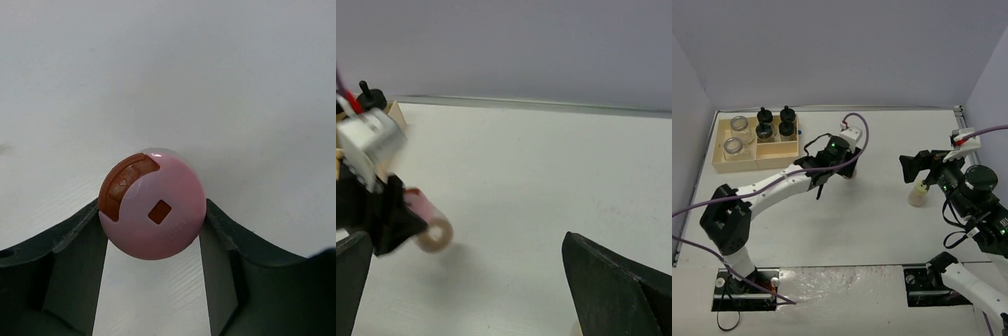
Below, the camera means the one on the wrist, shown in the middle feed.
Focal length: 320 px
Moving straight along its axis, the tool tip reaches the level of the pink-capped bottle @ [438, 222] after 8.0 inches.
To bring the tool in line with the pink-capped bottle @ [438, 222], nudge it left.
